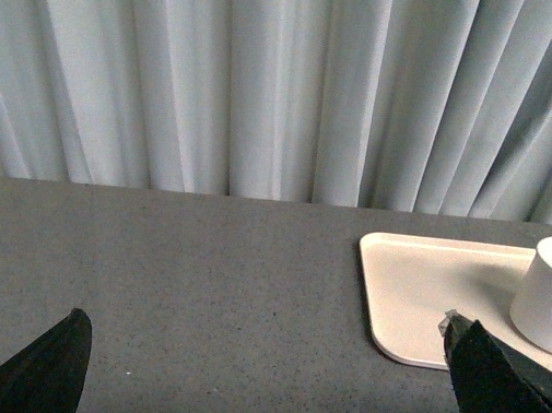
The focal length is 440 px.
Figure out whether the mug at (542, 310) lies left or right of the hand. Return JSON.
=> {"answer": "right"}
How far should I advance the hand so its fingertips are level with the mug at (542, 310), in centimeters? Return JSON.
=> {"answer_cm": 23.4}
